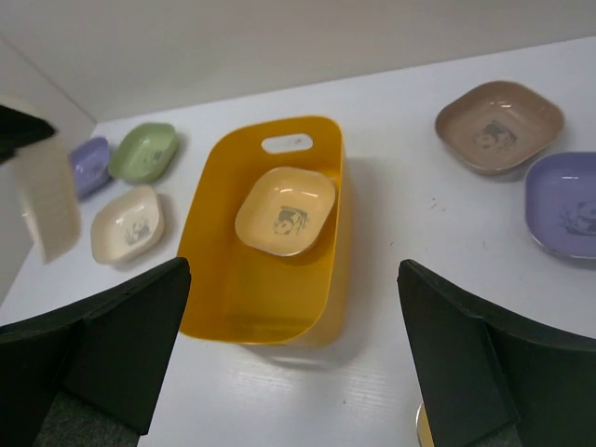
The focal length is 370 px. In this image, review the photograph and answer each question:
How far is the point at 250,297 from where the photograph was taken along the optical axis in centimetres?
53.2

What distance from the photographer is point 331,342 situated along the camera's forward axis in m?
0.464

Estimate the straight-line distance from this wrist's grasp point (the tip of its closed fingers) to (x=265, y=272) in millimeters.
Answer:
403

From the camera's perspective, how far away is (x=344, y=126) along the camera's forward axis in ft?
2.112

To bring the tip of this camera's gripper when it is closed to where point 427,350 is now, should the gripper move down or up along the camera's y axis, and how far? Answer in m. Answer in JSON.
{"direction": "down", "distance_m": 0.021}

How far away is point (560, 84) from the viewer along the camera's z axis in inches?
21.46

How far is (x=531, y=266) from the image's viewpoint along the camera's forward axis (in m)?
0.434

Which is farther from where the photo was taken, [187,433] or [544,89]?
[544,89]

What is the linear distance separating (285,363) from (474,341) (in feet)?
1.397

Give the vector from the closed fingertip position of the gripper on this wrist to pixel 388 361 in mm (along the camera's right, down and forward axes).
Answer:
(104, 149, 284)

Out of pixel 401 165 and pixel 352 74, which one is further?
pixel 352 74

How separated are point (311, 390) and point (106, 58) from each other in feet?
2.445

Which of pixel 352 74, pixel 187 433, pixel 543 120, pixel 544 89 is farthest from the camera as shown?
pixel 352 74

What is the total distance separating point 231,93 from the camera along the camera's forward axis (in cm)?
78.2

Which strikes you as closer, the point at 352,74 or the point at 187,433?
the point at 187,433

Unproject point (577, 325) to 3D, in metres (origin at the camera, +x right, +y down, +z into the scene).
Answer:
(0.293, 0.113, 0.390)

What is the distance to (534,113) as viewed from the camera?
0.514 m

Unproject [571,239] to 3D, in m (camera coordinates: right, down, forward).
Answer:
(0.317, 0.023, 0.433)

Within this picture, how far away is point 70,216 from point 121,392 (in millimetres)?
275

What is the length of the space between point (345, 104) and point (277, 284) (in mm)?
354

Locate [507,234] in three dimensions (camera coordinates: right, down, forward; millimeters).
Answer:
(255, 17, 461)

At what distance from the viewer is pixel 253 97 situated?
0.768m

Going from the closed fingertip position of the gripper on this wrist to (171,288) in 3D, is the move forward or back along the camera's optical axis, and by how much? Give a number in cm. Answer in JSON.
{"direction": "back", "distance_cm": 1.9}

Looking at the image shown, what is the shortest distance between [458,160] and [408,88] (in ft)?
0.596

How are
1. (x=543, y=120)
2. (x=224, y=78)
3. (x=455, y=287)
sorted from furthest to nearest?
(x=224, y=78), (x=543, y=120), (x=455, y=287)

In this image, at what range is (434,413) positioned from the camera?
108mm

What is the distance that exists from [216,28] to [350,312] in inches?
21.15
